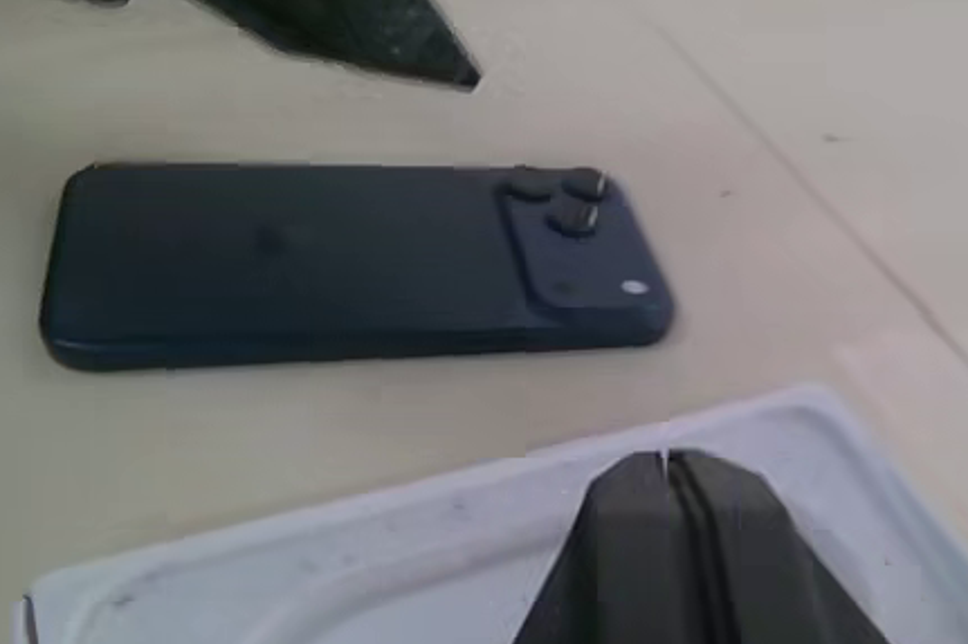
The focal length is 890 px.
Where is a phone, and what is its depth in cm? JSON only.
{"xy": [510, 230], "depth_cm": 26.5}
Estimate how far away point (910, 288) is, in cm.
29.7
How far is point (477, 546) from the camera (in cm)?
19.3
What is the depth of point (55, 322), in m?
0.214
